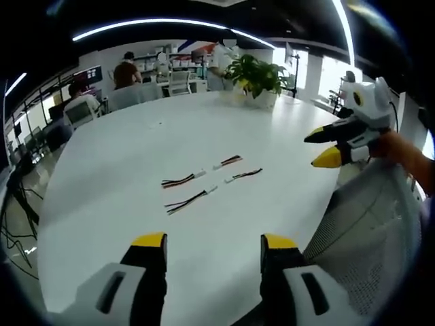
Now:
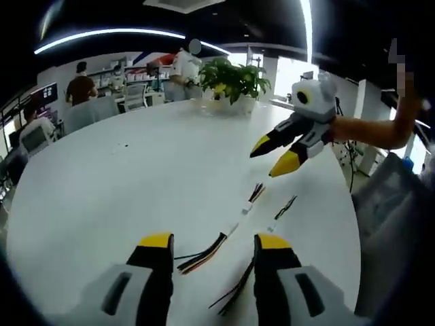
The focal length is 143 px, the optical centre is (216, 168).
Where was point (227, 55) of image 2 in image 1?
[272, 49]
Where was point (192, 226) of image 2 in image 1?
[179, 170]
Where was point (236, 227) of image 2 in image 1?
[204, 176]
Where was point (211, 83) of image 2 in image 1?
[238, 78]
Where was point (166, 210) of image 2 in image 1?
[170, 161]
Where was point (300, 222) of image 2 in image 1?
[253, 187]
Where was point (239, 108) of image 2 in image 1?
[262, 102]
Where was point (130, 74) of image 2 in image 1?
[175, 60]
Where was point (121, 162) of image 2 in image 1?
[153, 134]
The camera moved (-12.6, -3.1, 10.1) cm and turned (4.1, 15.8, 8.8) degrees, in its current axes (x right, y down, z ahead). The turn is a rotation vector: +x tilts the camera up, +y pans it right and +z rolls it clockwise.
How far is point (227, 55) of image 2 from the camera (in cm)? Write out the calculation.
Same point in image 1: (272, 49)
Lens distortion: too large to triangulate
Depth by eye ≈ 470.1 cm
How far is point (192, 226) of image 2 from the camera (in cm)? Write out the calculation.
Same point in image 1: (179, 170)
Lens distortion: small
With the camera's turn undone = (179, 170) rotated by (-4.1, -15.8, -8.8) degrees = (134, 191)
Disparity in x = 134 − 192 = -58 px
Pixels from centre = 134 − 216 = -82 px
Depth = (focal length × move right − pixels from centre × move ahead) ÷ disparity = (143 × (-12.6) − (-82) × 10.1) ÷ (-58) = (-1801.8 − (-828.2)) ÷ (-58) = -973.6 ÷ (-58) = 16.8 cm
